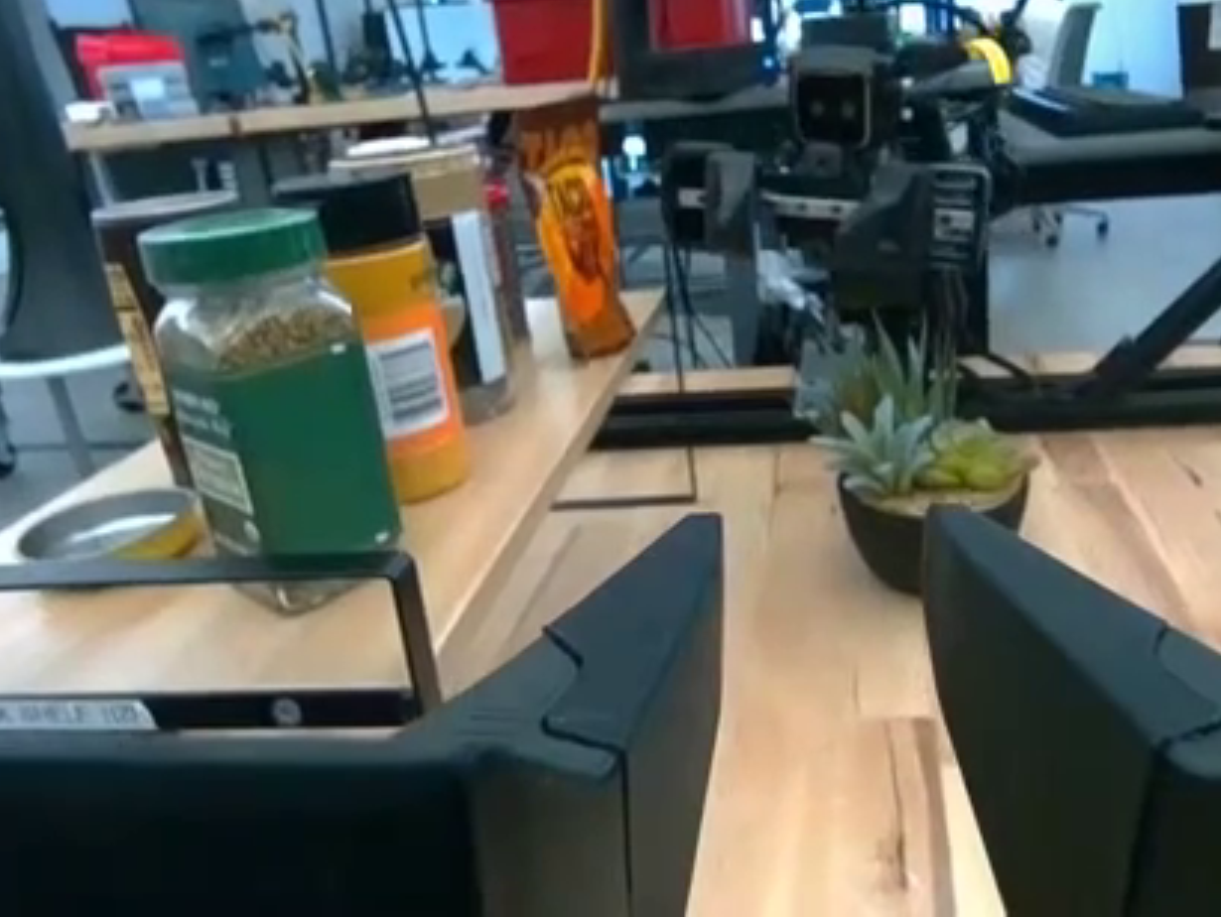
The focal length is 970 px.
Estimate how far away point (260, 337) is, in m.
0.25
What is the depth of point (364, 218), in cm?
30.8
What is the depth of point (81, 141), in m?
2.50
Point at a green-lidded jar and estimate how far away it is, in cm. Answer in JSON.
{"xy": [260, 340], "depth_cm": 24.9}
